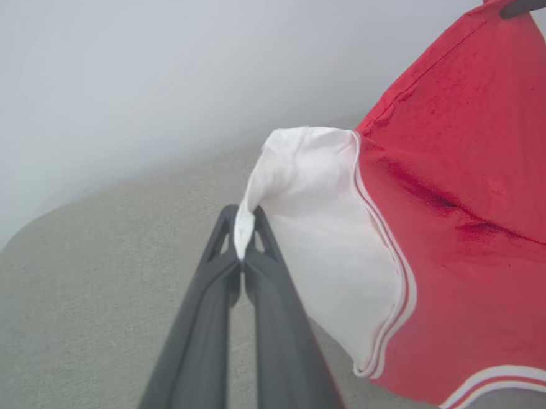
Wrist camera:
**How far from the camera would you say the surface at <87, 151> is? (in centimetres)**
57.9 centimetres.

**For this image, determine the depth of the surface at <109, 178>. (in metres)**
0.633 metres.

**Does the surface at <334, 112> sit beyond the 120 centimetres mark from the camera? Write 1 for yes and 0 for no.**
0

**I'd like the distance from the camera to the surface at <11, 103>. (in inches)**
18.8 inches.

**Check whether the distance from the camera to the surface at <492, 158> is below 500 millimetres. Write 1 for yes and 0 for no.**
1

